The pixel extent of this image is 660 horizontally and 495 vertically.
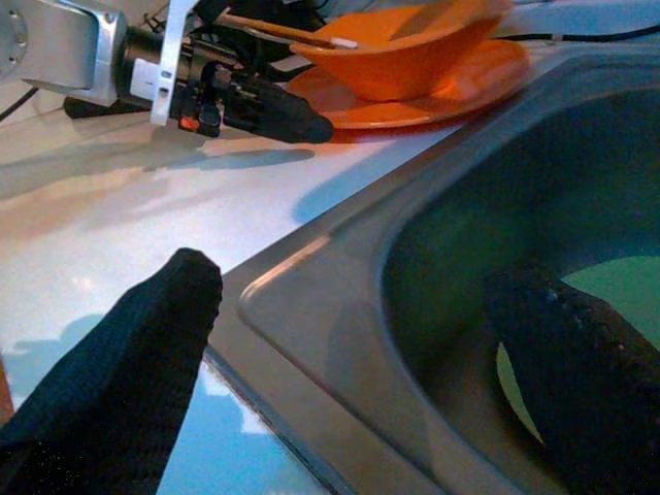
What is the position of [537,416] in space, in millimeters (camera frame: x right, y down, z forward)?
(41, 35, 81)

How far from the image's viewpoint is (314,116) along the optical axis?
0.290 metres

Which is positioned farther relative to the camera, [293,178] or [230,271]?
[293,178]

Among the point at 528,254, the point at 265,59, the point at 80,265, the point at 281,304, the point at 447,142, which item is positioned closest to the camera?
the point at 281,304

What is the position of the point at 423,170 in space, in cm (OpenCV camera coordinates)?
(5.8, -4.4, 25.6)

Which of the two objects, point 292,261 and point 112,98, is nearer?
point 292,261

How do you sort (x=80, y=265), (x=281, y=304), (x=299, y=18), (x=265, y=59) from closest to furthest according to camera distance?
(x=281, y=304) → (x=80, y=265) → (x=265, y=59) → (x=299, y=18)

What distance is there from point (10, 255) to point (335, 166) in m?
0.229

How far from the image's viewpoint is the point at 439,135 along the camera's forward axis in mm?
296

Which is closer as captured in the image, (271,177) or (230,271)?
(230,271)

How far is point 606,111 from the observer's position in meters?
0.317

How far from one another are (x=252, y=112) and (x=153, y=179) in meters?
0.107

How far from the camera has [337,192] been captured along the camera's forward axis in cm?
25.3

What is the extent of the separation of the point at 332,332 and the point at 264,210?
0.368 feet

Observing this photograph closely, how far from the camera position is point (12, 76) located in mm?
245

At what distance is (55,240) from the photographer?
0.278 meters

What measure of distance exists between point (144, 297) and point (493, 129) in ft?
0.918

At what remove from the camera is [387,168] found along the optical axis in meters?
0.267

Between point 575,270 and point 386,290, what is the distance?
0.271 metres

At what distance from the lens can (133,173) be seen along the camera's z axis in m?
0.346

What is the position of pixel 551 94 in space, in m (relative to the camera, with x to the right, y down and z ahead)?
(0.176, -0.117, 0.326)

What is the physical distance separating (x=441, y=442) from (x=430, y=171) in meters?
0.173

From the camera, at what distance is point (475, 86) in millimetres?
339
